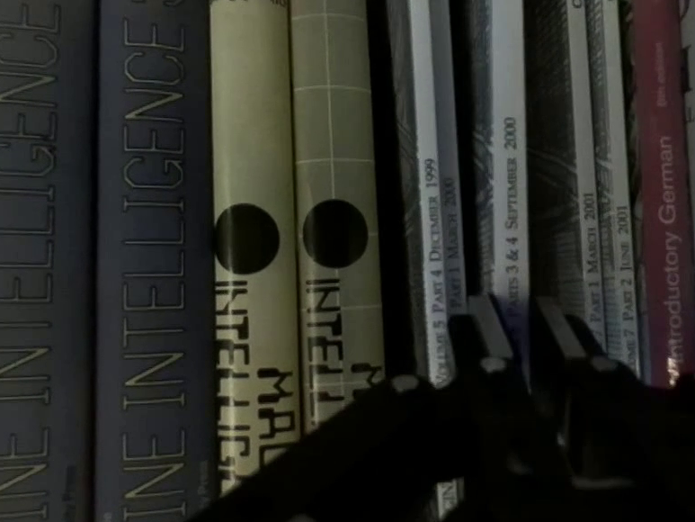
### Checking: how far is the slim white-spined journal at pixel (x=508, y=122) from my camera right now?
15.7 centimeters

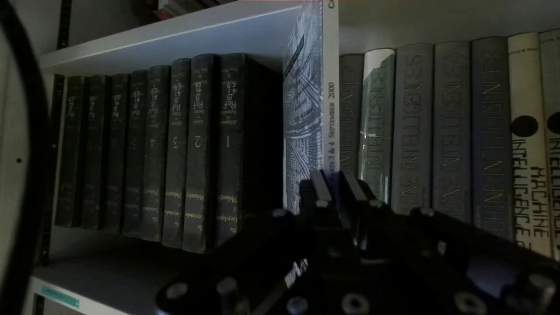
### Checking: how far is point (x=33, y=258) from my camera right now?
53.8 centimeters

